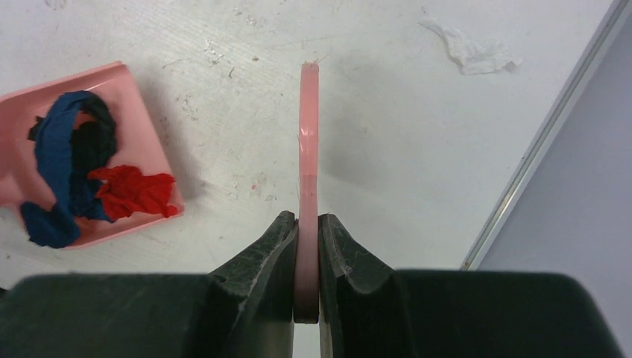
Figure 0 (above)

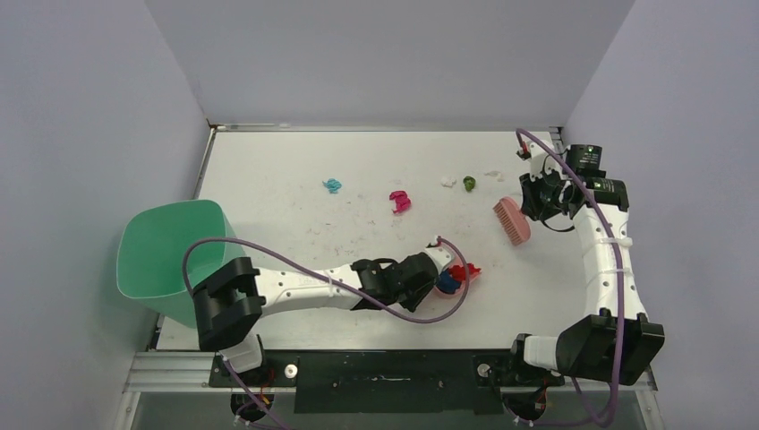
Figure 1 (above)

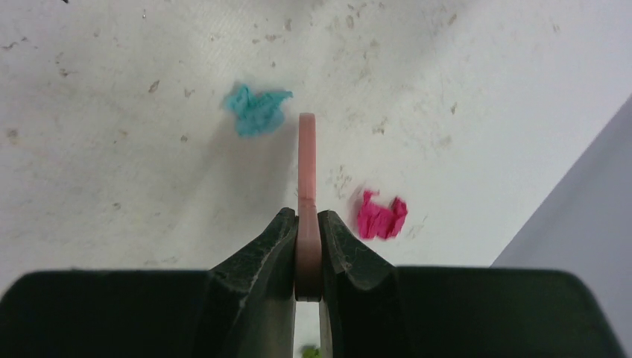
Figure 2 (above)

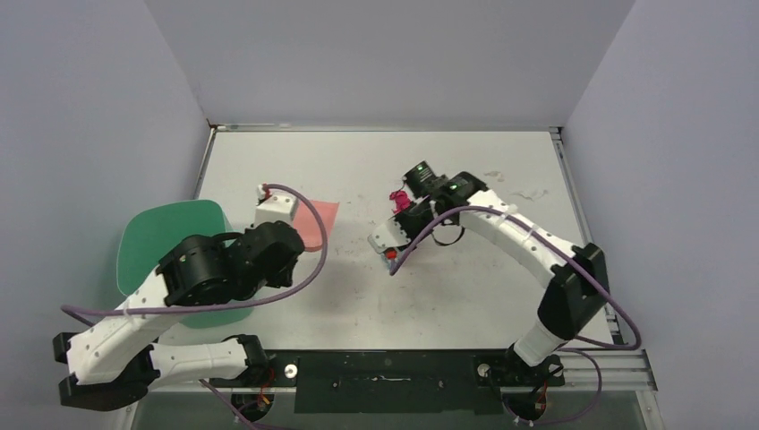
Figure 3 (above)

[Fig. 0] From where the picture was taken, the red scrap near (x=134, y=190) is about 29.8 cm away.
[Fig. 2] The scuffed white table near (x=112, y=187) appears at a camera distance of 25.5 cm.
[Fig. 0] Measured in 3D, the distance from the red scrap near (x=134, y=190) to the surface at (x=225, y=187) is 8.6 cm.
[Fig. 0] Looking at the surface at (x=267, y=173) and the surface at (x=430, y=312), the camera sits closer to the surface at (x=430, y=312).
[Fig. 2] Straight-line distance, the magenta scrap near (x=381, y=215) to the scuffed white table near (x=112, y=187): 26.2 cm.
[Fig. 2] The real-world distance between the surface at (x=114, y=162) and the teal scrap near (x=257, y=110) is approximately 11.9 cm.
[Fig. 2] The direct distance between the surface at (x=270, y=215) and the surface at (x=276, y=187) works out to 3.0 cm.
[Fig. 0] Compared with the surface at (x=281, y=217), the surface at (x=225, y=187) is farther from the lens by 21.7 cm.
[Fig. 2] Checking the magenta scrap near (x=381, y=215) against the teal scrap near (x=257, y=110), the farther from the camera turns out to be the magenta scrap.
